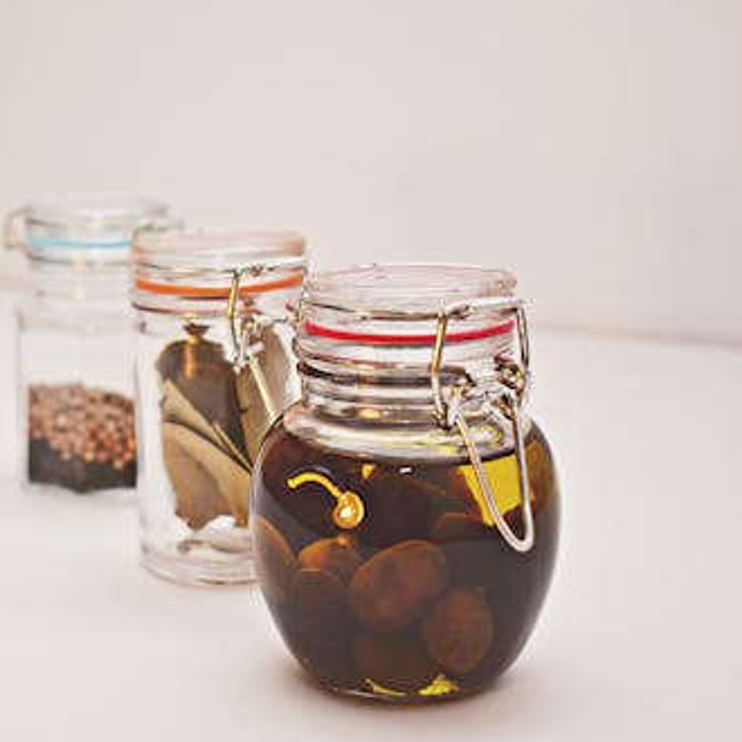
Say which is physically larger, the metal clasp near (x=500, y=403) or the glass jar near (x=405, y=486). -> Going by longest dimension, the larger of the glass jar near (x=405, y=486) and the metal clasp near (x=500, y=403) is the glass jar.
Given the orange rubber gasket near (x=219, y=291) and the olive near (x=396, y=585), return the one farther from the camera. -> When the orange rubber gasket near (x=219, y=291) and the olive near (x=396, y=585) are compared by camera distance, the farther is the orange rubber gasket.
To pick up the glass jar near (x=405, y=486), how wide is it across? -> The width across the glass jar near (x=405, y=486) works out to 7.1 cm.
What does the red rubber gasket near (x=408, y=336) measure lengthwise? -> The overall length of the red rubber gasket near (x=408, y=336) works out to 4.9 cm.
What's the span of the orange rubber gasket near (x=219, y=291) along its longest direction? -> Tip to tip, the orange rubber gasket near (x=219, y=291) measures about 4.7 cm.
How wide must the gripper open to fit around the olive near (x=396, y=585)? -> The span of the olive near (x=396, y=585) from edge to edge is 1.8 cm.
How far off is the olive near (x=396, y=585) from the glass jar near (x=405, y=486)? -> The distance of the glass jar near (x=405, y=486) from the olive near (x=396, y=585) is about 2.3 cm.
